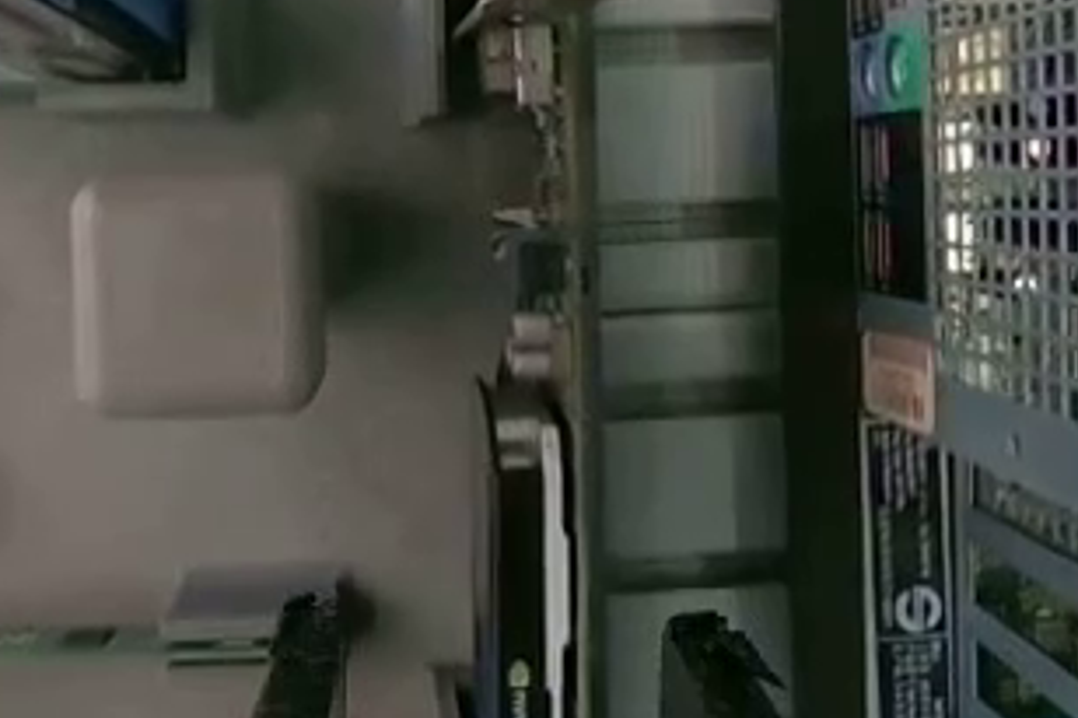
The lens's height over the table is 309 millimeters.
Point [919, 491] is 19 millimeters above the table.
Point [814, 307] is 18 millimeters above the table.
